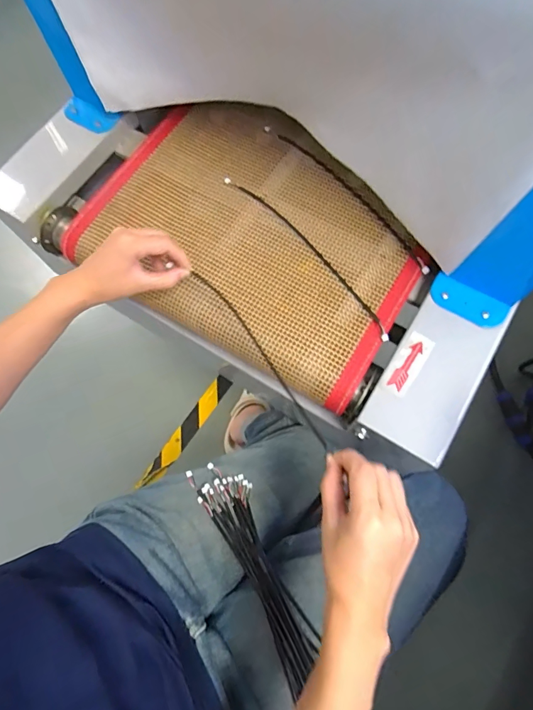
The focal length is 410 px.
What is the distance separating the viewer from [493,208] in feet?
1.111

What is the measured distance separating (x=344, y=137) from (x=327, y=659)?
0.483 metres

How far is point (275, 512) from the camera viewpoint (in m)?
0.500

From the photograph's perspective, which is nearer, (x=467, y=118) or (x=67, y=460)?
(x=467, y=118)

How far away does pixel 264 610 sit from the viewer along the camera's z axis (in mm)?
425

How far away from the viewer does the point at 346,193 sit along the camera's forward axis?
0.499 m

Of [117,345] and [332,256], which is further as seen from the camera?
[117,345]

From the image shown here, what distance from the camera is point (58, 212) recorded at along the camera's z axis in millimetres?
508

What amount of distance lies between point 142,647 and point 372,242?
46.3cm

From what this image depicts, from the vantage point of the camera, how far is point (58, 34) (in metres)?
0.480

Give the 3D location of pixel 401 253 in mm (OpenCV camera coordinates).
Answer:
(155, -116, 466)

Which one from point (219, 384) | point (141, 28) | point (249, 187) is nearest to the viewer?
point (141, 28)

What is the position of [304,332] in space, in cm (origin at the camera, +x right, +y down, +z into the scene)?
(4.2, -2.4, 44.6)

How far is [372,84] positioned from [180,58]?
20.7 centimetres

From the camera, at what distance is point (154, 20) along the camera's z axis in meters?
0.393

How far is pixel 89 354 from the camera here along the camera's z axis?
1.097 meters

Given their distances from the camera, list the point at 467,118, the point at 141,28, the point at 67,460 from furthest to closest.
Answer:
the point at 67,460
the point at 141,28
the point at 467,118

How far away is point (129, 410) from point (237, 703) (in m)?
0.885

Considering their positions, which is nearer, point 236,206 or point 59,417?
point 236,206

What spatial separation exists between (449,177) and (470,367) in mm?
183

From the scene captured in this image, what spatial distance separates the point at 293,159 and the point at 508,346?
2.655 ft

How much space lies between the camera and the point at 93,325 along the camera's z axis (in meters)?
1.069

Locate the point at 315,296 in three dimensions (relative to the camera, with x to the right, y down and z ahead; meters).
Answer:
(0.055, -0.066, 0.458)
